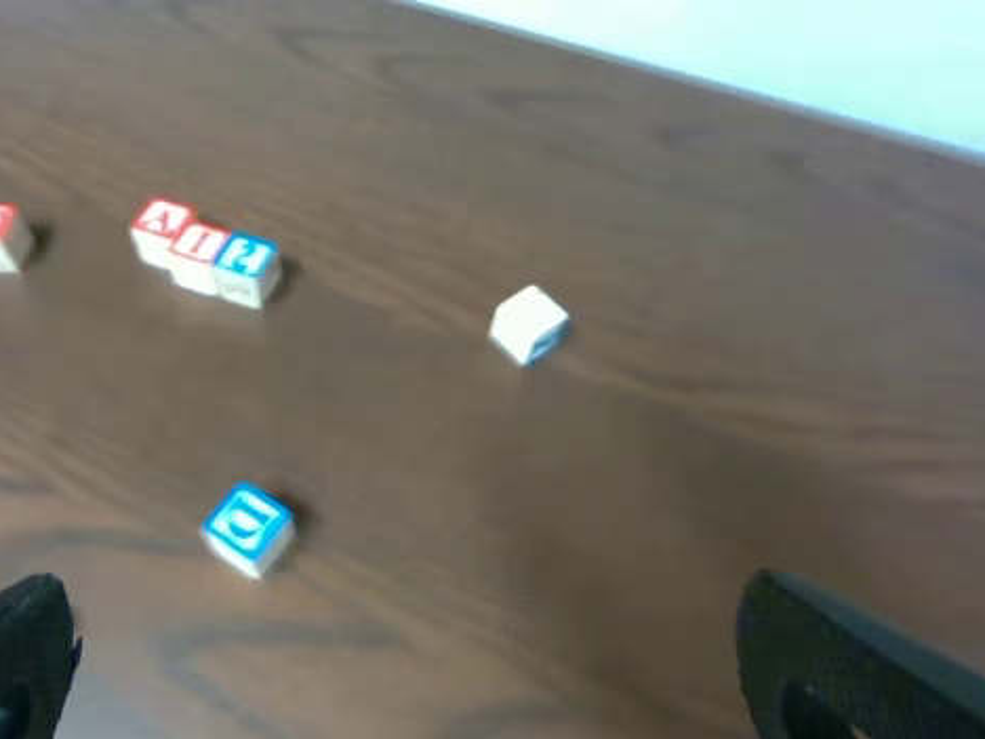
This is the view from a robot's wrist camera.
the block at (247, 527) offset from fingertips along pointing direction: 0.188 m.
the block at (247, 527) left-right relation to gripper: Left.
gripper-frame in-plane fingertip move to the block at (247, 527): 0.069 m left / 0.125 m down.
